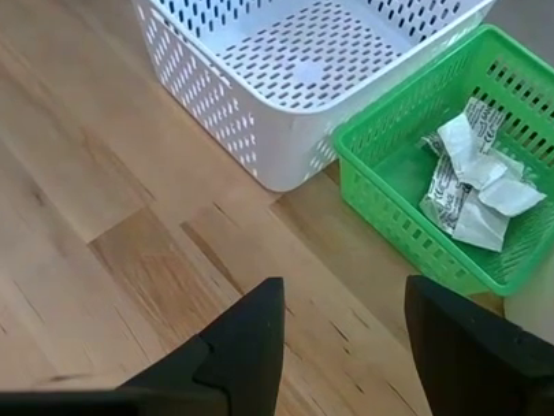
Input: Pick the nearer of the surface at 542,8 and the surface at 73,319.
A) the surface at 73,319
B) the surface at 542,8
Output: A)
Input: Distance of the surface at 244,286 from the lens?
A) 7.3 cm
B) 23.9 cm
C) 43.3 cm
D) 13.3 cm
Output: B)
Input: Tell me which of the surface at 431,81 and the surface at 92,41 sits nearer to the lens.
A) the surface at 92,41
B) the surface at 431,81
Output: B)
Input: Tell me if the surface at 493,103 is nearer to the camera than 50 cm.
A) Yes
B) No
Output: A)
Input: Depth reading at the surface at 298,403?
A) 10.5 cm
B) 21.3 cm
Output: B)
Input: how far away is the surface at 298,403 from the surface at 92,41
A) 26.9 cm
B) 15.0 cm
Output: A)
